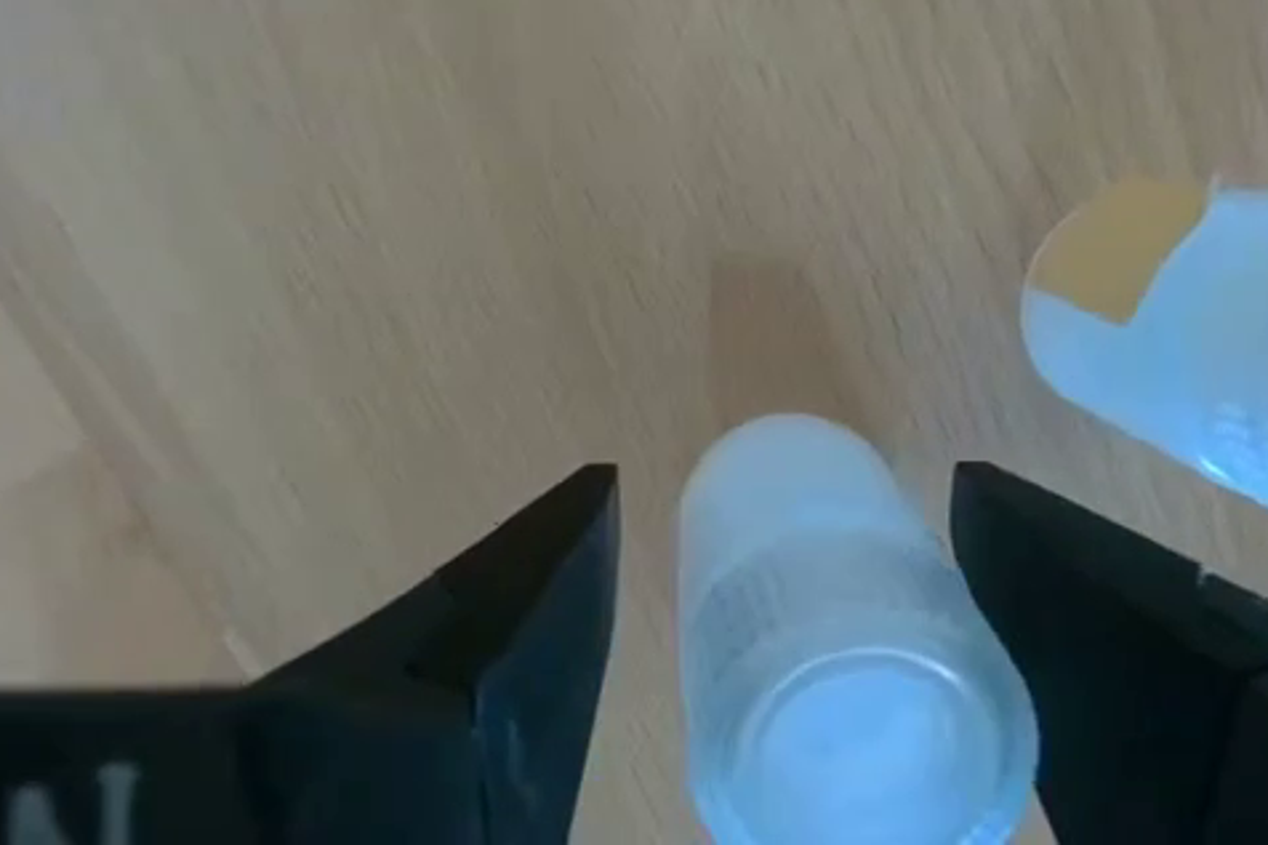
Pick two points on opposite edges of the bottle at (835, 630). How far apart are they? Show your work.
Real span ≈ 3.1 cm
Edges: (680, 630), (989, 630)
Apparent span = 989 − 680 = 309 px
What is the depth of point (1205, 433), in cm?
8.5
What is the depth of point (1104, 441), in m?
0.13
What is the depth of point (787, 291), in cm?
12.6
